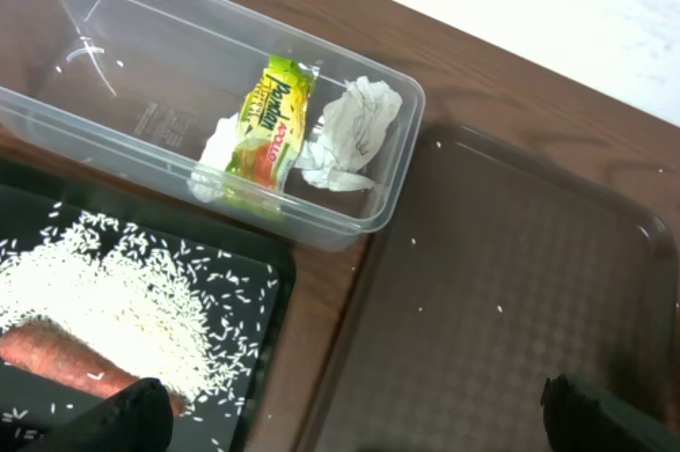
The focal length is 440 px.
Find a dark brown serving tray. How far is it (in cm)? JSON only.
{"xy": [518, 288], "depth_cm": 40.8}
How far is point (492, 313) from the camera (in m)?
0.396
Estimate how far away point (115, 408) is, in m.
0.078
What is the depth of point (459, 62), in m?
0.476
